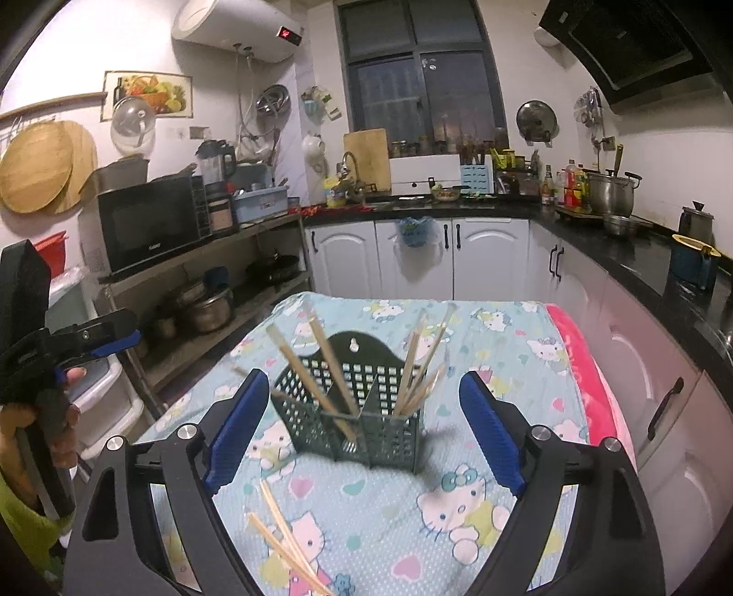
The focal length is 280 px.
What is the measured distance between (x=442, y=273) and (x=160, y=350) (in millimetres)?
1412

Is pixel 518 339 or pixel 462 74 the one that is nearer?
pixel 518 339

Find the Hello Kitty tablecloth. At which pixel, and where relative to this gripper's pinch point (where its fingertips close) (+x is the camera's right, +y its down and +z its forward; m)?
(504, 358), offset (0.263, 0.071, 0.346)

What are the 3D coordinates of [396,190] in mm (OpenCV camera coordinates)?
(230, -783, 1888)

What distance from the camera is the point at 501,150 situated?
4.871ft

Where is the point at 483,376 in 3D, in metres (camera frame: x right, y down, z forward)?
(0.207, 0.131, 0.448)

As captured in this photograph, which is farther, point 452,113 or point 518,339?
point 452,113

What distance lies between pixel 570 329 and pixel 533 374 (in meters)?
0.204

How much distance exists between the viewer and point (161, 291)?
109.1 cm

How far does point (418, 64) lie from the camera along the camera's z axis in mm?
1533

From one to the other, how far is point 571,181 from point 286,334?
1583mm

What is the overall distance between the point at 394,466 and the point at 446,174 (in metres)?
1.847

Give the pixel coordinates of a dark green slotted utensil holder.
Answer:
(358, 408)

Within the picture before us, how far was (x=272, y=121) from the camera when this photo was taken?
5.140 ft

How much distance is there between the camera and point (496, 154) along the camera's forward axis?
4.864 ft

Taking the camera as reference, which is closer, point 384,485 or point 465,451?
point 384,485

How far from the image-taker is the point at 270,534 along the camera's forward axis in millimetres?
225

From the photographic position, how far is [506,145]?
4.933ft

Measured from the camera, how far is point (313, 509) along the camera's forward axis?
0.867 feet
